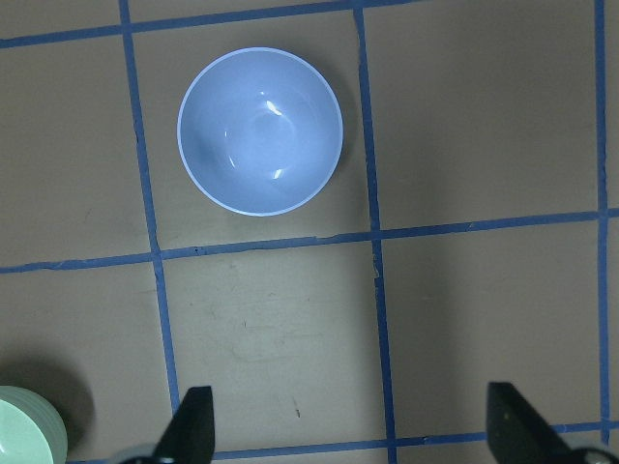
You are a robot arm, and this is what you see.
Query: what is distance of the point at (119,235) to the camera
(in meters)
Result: 0.494m.
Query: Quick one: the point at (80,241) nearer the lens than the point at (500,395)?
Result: Nope.
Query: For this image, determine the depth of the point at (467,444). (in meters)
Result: 0.526m.
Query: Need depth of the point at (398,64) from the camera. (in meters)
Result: 0.458m.
